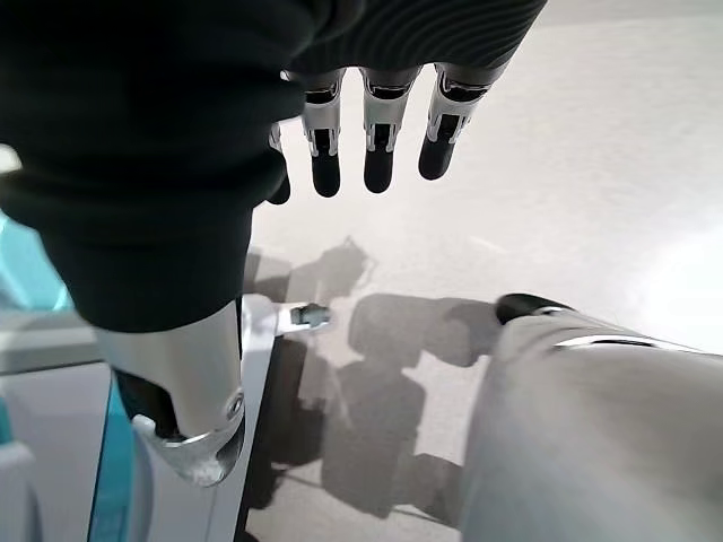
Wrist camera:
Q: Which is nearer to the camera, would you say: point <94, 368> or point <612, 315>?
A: Point <94, 368>.
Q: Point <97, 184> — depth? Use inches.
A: Around 1.5 in.
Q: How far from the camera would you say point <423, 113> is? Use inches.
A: Around 30.4 in.
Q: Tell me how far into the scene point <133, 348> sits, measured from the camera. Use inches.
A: Around 2.0 in.
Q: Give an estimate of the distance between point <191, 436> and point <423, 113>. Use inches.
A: Around 32.5 in.
